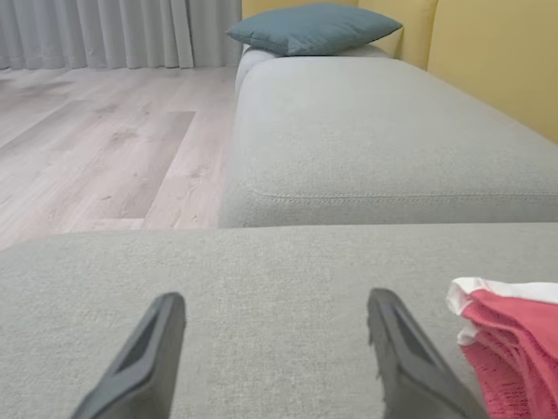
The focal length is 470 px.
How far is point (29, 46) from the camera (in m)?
3.454
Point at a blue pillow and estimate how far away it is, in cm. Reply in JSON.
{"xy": [322, 29], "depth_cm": 156.3}
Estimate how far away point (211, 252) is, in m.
0.410
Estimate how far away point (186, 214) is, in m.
1.318
